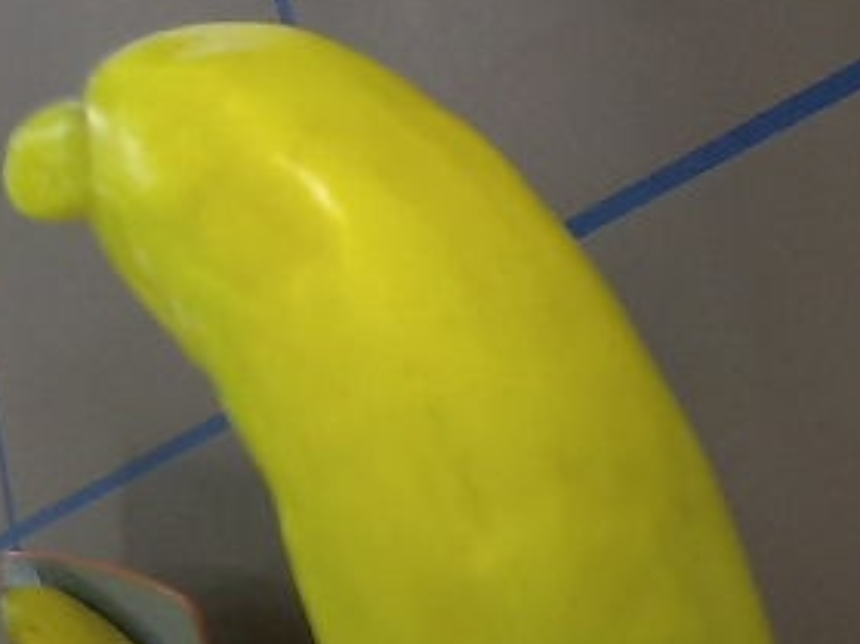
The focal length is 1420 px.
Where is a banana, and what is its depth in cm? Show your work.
Location: (519, 565)
Endpoints: (290, 560), (650, 357)
Size in the image = sqrt((650 - 290)^2 + (560 - 357)^2) = 413 px
Real size ≈ 4.1 cm
Depth = focal length * real size / size in the image = 1420 * 4.1 / 413 = 14.1 cm
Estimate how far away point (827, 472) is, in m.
0.521
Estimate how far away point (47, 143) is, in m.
0.166
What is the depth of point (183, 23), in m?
0.829
